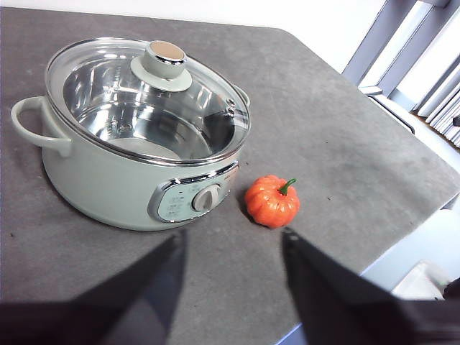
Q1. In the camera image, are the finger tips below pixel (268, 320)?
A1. No.

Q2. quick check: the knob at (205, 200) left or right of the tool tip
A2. Left.

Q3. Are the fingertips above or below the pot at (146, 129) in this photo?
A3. Below.

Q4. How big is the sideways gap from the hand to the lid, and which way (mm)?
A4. Left: 137 millimeters.

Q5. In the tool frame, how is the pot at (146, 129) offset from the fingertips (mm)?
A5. Left: 138 millimeters, down: 42 millimeters, forward: 386 millimeters.

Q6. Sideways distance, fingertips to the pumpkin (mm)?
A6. Right: 53 millimeters.

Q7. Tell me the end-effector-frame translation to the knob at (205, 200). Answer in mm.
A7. Left: 34 millimeters, down: 89 millimeters, forward: 223 millimeters.

